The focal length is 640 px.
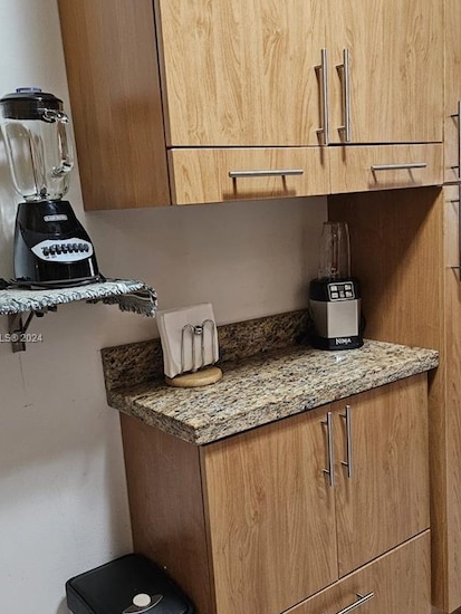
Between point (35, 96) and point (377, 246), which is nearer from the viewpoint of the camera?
point (35, 96)

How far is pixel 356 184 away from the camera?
156cm

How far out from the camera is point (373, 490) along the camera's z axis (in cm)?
169

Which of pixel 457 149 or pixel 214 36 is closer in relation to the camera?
pixel 214 36

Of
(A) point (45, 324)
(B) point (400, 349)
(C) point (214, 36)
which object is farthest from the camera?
(B) point (400, 349)

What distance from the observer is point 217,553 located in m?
1.39

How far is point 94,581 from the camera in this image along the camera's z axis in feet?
5.24

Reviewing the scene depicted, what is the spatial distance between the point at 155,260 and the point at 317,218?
0.60m

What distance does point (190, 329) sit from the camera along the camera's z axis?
166cm

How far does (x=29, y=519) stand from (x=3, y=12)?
1.17 m

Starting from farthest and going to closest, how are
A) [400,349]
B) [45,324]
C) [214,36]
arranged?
[400,349] → [45,324] → [214,36]

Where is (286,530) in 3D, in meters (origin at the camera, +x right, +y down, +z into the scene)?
(0.13, 0.54, 1.51)

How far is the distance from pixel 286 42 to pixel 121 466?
1118 millimetres

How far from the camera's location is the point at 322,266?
2.05 m

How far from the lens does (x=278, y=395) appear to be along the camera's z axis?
4.89ft

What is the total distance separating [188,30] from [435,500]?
145 centimetres

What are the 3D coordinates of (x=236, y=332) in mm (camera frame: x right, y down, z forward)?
(17, 75, 1870)

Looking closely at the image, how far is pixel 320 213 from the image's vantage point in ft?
6.77

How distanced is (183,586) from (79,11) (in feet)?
4.44

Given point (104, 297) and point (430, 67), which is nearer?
point (104, 297)

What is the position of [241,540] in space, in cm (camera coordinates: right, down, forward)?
(3, 53, 143)

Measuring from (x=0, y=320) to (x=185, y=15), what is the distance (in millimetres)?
776

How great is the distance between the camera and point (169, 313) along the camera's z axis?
163 cm
